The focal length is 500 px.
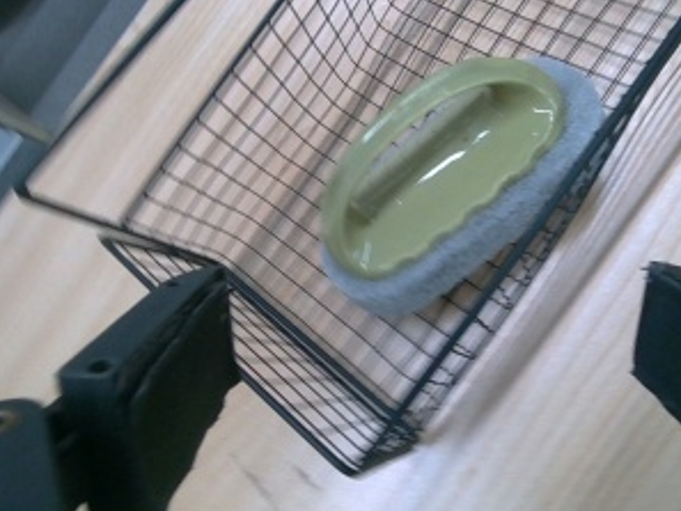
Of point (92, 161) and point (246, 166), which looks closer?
point (246, 166)

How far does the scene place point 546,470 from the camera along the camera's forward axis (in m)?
0.199

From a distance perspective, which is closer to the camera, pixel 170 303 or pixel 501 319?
pixel 170 303

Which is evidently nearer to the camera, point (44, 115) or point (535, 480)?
point (535, 480)

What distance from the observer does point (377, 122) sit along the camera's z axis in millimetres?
197

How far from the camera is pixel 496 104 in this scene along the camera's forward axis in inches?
7.38

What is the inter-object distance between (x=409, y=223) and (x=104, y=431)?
146mm

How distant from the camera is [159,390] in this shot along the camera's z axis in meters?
0.071

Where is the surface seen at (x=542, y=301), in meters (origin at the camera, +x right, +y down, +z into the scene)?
(0.091, 0.021, 0.216)

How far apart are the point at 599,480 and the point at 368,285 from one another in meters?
0.123

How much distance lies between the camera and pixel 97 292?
32.7cm

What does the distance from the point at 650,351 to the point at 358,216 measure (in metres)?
0.127

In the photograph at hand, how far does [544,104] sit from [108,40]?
53.45 inches

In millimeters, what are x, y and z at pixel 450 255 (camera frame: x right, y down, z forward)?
(43, 0, 191)

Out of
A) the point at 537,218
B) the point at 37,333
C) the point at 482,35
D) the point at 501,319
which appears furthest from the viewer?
the point at 37,333

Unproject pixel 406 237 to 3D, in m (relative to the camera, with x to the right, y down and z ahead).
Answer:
(0.026, -0.007, 0.194)

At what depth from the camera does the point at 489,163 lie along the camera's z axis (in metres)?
0.185

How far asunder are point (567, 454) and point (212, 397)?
0.170 m

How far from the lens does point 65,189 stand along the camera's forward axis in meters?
0.357

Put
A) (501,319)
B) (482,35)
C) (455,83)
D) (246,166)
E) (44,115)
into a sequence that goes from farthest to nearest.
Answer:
(44,115)
(246,166)
(482,35)
(501,319)
(455,83)

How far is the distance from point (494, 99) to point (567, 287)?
0.089 meters

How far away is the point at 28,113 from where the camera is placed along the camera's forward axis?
1330 millimetres

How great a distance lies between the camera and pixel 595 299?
20.7 centimetres
